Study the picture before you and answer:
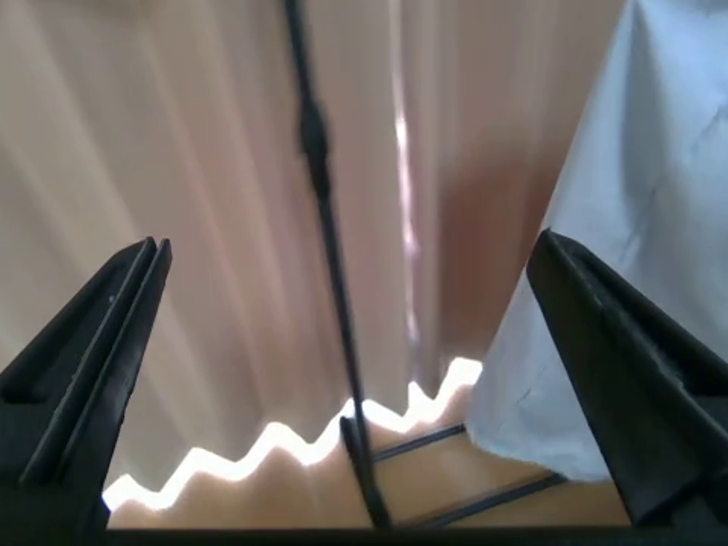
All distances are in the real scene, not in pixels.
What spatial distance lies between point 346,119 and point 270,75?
4.85 inches

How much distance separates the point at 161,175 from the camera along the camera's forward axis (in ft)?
2.110

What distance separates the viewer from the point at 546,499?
100.9 centimetres

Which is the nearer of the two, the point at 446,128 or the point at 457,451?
the point at 446,128

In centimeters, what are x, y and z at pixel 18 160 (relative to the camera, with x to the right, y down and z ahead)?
(-43.8, -14.4, 58.3)

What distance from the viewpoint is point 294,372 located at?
97.3 centimetres

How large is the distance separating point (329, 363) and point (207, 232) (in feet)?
1.366

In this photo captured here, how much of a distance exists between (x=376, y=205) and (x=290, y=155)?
160mm

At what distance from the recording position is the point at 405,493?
104.4 centimetres

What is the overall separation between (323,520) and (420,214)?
2.188 feet

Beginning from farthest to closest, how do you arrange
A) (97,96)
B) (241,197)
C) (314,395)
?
(314,395), (241,197), (97,96)

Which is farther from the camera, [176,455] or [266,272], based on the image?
[176,455]

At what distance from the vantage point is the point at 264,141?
0.663 metres

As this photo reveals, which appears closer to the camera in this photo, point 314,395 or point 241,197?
point 241,197

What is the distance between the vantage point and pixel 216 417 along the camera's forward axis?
0.973 meters

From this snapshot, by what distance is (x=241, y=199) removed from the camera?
705 millimetres

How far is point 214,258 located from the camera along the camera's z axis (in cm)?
78.2

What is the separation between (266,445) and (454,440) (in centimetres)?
42.2

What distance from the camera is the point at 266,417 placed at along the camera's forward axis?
1.110 m

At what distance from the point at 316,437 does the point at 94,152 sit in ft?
2.607

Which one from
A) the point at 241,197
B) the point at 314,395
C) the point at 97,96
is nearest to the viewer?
the point at 97,96

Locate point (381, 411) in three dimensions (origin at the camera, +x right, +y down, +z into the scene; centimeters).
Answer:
(3.3, 32.0, 116.4)

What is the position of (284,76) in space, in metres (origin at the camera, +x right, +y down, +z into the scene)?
(-0.108, -0.259, 0.645)
